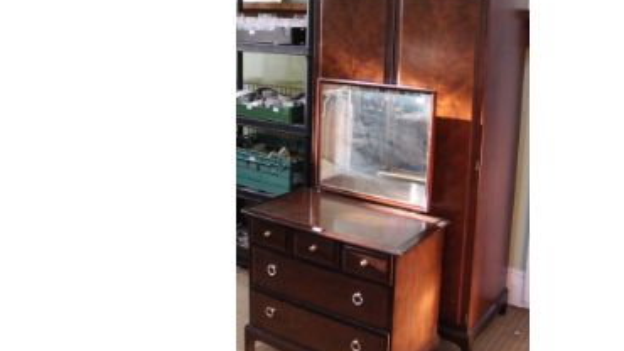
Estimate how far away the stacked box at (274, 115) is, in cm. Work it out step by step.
Endpoints: (236, 114), (303, 115)
Real size ≈ 33.3 cm
Apparent size = √((303 − 236)² + (115 − 114)²) = 67 px
Focal length ≈ 590 px
Distance from the camera = focal length × real size / apparent size = 590 × 33.3 / 67 = 293.2 cm
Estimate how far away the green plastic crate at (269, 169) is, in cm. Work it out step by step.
Endpoints: (236, 172), (302, 172)
Real size ≈ 33.3 cm
Apparent size = 302 − 236 = 66 px
Distance from the camera = focal length × real size / apparent size = 590 × 33.3 / 66 = 297.7 cm
